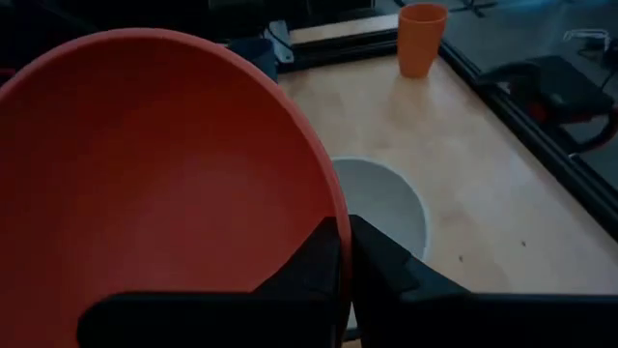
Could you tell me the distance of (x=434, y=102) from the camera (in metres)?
0.63

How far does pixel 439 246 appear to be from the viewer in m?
0.40

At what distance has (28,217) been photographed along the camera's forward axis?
0.411 ft

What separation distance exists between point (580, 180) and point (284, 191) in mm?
496

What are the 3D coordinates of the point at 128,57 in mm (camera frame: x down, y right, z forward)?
(-42, -63, 108)

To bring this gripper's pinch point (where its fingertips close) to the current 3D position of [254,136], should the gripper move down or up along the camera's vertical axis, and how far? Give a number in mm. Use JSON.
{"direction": "up", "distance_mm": 34}

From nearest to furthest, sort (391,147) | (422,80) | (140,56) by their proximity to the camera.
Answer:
(140,56) < (391,147) < (422,80)

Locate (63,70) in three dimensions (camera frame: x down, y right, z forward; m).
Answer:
(-0.037, -0.085, 0.107)

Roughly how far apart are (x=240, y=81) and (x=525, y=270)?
398 mm

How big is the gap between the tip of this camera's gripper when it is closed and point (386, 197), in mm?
325

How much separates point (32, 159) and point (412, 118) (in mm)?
576

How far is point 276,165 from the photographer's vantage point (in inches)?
4.84

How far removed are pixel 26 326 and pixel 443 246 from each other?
0.39m

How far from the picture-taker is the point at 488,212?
42.8 cm

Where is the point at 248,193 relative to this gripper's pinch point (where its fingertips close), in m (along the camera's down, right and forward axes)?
(-0.012, -0.037, 0.023)

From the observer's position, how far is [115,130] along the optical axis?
0.423 feet

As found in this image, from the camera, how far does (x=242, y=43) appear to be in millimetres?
539

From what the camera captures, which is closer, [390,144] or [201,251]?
[201,251]

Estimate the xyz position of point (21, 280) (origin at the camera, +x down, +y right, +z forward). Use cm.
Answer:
(4.1, -11.5, 12.3)

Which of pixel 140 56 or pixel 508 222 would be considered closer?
pixel 140 56

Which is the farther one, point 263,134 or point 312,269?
point 263,134

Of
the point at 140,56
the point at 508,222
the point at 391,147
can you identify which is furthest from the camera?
the point at 391,147

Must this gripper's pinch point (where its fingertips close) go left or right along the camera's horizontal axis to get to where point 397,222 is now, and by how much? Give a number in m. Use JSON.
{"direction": "right", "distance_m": 0.102}

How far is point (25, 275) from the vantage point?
4.90 inches

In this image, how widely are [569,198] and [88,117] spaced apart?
0.55 meters

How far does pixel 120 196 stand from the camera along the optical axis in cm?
13.7

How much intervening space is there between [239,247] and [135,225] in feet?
0.16
